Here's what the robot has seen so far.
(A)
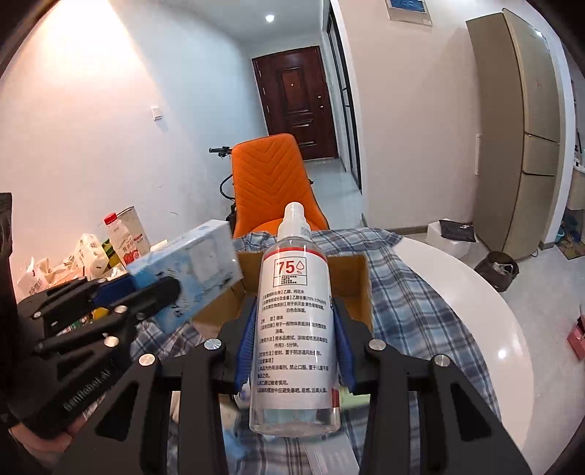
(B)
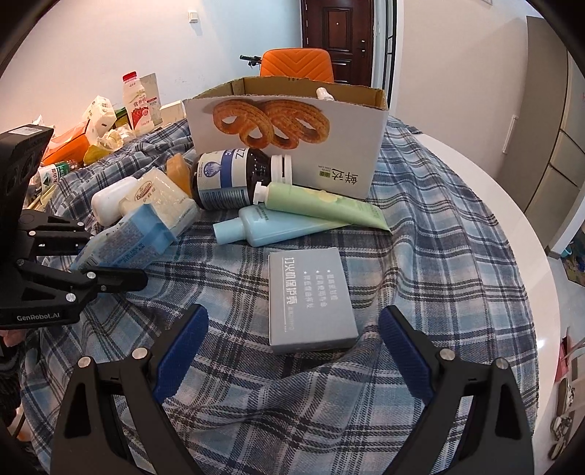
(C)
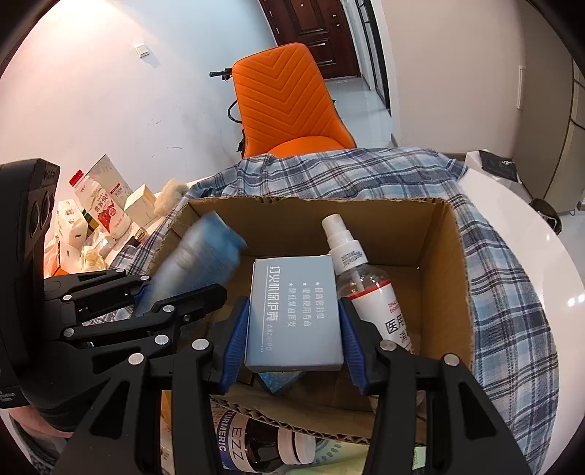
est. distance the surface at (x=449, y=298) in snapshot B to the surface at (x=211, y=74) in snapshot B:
174.8 cm
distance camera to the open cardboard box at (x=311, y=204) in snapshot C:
14.6 cm
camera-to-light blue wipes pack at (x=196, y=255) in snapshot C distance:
13.2 cm
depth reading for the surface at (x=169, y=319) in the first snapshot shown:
13.9 cm
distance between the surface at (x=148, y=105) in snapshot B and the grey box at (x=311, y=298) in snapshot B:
65.7 cm
